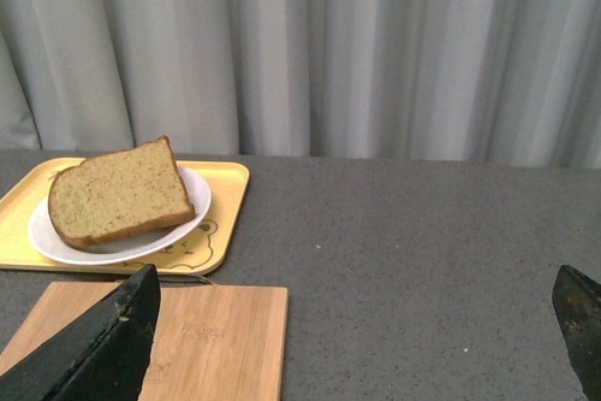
1. will need to grip the bread, how wide is it
(Unit: centimeters)
14.6
2. Camera distance of the bread in centimeters?
53.2
